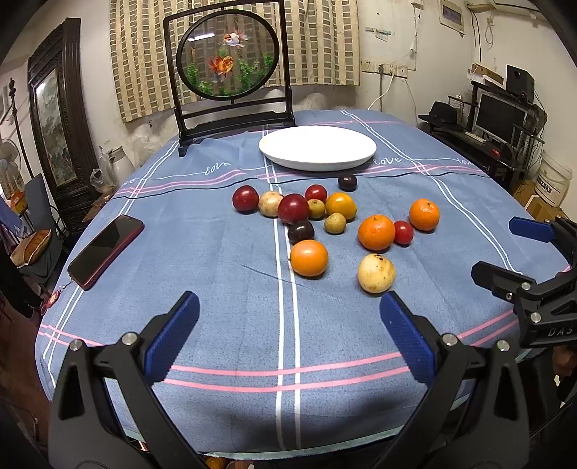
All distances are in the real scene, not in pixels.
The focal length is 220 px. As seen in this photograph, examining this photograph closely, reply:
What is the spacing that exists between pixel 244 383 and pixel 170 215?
0.289m

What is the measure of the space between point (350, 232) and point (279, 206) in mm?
96

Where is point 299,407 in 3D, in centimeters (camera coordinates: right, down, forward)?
(0.8, 12.4, 11.7)

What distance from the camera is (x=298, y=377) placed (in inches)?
5.36

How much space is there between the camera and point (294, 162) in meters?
0.374

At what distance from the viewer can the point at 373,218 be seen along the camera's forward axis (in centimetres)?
24.2

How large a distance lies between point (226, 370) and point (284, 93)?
1328 millimetres

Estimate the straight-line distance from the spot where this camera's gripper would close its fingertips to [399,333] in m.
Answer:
0.070

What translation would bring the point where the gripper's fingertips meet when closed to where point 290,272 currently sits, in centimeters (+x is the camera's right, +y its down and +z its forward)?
(0.2, 1.0, 9.9)

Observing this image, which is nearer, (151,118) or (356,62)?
(356,62)

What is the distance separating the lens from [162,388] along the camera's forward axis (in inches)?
4.97

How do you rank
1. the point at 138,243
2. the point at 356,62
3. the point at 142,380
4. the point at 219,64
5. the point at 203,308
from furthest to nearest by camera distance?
the point at 356,62 > the point at 219,64 > the point at 138,243 > the point at 203,308 > the point at 142,380

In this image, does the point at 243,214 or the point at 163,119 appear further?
the point at 163,119

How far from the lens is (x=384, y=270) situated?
18.7 centimetres

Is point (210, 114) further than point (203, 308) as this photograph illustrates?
Yes

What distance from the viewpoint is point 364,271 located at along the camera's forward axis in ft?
0.639

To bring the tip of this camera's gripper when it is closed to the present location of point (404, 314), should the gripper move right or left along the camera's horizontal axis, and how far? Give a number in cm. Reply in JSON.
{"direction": "right", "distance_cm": 5.1}

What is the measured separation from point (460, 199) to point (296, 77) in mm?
1055

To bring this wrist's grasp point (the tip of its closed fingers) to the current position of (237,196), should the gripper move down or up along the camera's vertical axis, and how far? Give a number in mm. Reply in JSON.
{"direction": "up", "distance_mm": 80}

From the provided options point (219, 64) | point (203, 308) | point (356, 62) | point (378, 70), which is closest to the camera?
point (203, 308)

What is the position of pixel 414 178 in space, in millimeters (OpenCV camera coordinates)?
(237, -95, 361)

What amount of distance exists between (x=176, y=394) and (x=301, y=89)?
1383mm

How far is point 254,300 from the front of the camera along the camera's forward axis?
20.3cm

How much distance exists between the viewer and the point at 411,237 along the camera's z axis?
240 mm

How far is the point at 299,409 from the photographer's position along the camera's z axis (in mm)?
116

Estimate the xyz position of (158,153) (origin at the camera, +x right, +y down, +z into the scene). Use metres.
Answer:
(-0.398, -0.230, 0.567)

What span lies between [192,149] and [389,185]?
52.0 cm
